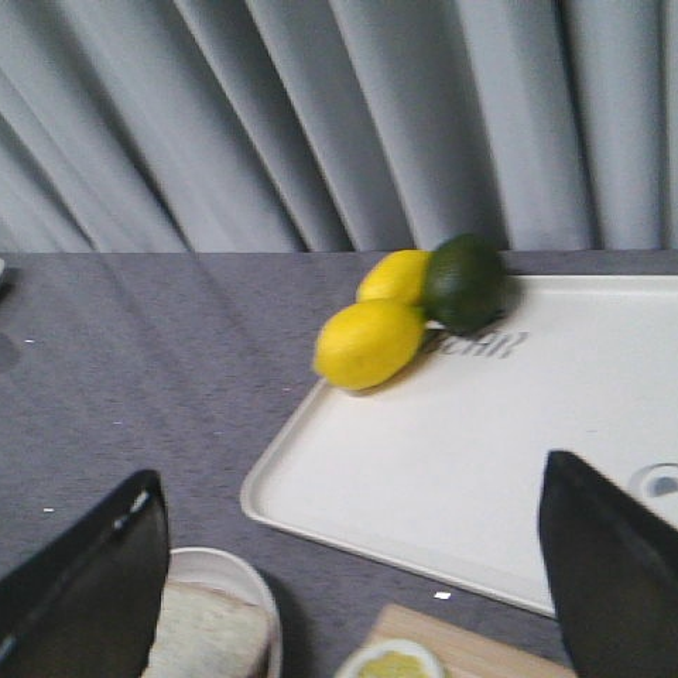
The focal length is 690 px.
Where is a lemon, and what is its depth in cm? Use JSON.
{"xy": [372, 338], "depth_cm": 51.2}
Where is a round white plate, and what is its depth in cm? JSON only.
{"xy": [215, 568], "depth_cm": 44.3}
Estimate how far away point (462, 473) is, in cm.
44.7
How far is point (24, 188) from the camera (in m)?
1.011
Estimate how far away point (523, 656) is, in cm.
33.2
